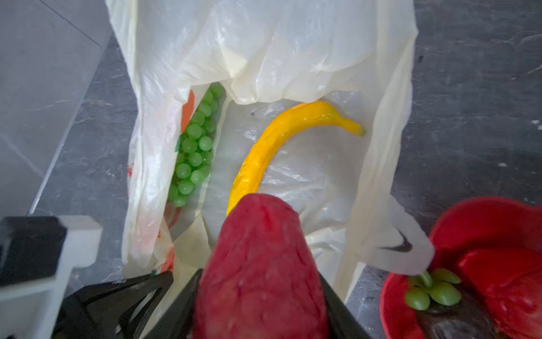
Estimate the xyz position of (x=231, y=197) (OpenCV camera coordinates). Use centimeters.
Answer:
(-3.6, 3.3, 23.8)

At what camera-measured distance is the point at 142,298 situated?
197 mm

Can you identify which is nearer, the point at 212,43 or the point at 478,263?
the point at 212,43

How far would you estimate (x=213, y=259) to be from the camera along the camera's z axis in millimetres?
79

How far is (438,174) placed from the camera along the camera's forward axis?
0.711 ft

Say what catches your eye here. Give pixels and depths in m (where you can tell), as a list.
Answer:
- banana (264, 152): 0.239 m
- dark red fruit (261, 258)

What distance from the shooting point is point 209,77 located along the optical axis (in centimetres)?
13.9

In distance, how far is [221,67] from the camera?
133 millimetres

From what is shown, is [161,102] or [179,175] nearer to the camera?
[161,102]

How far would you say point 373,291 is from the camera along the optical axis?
21.6 cm

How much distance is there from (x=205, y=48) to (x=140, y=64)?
43 millimetres

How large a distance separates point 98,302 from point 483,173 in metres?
0.399

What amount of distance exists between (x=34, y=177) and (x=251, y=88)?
53.5 cm

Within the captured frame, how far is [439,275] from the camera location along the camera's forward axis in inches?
6.90

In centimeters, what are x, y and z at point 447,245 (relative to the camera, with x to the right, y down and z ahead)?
(18.0, 6.8, 18.1)

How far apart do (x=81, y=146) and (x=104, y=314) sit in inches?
12.15

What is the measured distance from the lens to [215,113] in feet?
0.951

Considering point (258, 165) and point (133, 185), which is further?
point (258, 165)
